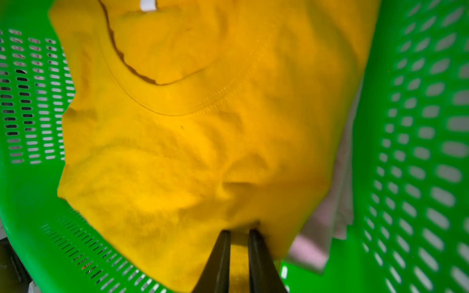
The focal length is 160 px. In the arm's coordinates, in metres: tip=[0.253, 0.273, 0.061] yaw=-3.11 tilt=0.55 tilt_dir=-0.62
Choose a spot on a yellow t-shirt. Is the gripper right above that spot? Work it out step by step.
Yellow t-shirt: pixel (202, 126)
Spot straight below the gripper: (236, 239)
Offset right in the image ≈ -0.027 m
Offset up in the image ≈ 0.060 m
Image right, in the arm's axes = (cos(yaw), sin(yaw)) = (cos(-3.11), sin(-3.11)) = (-1.000, -0.032)
Image up, in the arm's axes = (-sin(yaw), cos(yaw)) = (0.032, -1.000)
Move = offset right × image right + offset up × image up = -0.027 × (-1.000, -0.032) + 0.060 × (0.032, -1.000) = (0.029, -0.059) m
Goal = tip + move = (0.253, 0.273) + (0.029, -0.059) = (0.282, 0.214) m
Length of the move = √(0.029² + (-0.059)²) = 0.066 m
Lined up (within 0.02 m)? 0.066 ≥ 0.02, so no
